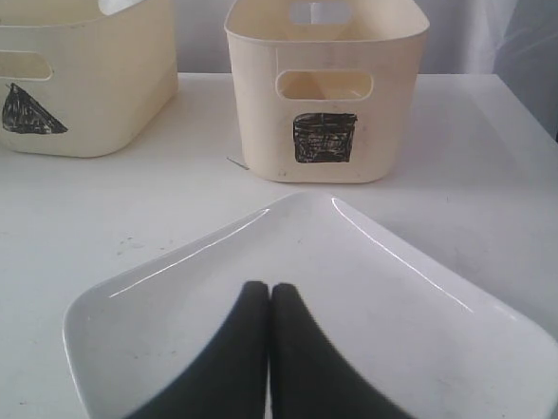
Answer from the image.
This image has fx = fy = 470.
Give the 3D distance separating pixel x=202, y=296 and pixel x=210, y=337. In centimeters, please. Approx. 3.7 cm
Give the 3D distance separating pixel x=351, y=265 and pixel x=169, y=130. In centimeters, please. Approx. 31.2 cm
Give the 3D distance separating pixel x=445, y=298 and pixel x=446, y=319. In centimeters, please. Approx. 1.9 cm
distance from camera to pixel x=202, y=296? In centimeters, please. Approx. 35.0 cm
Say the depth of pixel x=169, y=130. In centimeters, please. Approx. 57.2 cm
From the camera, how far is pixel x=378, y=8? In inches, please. Approx. 20.2 in
